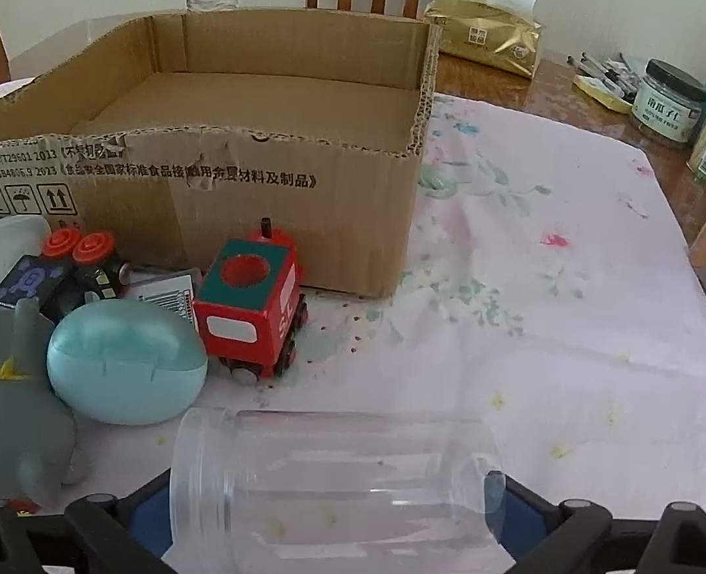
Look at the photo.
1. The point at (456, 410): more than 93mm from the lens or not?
Yep.
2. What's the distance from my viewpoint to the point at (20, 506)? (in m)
Approximately 0.119m.
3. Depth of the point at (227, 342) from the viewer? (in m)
Approximately 0.165m.
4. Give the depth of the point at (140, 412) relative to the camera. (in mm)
Approximately 155mm.
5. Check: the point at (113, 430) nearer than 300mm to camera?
Yep.
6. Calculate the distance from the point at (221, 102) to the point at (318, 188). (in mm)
Approximately 209mm.
